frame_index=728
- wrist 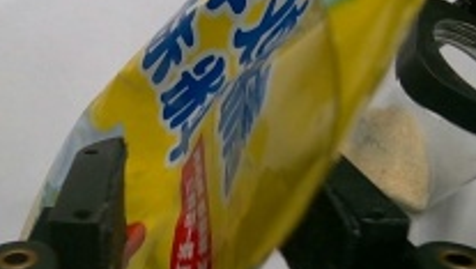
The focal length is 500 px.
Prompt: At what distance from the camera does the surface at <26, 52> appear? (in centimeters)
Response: The depth is 25.3 cm.

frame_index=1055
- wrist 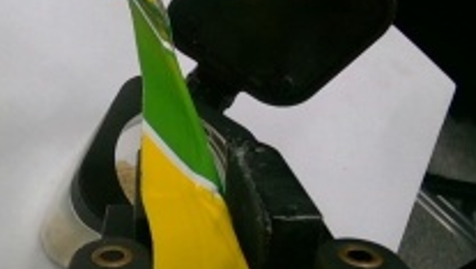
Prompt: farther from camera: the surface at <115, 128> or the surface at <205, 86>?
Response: That would be the surface at <205, 86>.

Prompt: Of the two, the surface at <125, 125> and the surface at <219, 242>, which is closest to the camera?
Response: The surface at <219, 242> sits closer.

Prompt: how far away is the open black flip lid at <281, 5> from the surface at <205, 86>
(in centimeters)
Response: About 5.2 cm apart.

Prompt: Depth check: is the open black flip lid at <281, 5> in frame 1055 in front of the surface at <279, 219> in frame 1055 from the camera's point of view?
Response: no

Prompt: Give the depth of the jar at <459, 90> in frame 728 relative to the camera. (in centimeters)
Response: Somewhere near 23.9 cm.

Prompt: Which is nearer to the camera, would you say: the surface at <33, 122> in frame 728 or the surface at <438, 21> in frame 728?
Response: Should be the surface at <33, 122> in frame 728.

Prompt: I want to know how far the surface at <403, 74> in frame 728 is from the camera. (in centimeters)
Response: About 25.2 cm from the camera.

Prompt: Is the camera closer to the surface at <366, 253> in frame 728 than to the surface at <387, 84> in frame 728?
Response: yes

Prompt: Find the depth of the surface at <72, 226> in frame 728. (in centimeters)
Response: 7.1 cm or so.

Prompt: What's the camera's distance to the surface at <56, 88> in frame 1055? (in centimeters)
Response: I'd say 28.3 cm.

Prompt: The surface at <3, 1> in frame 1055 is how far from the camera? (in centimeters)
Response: 28.9 cm, roughly.

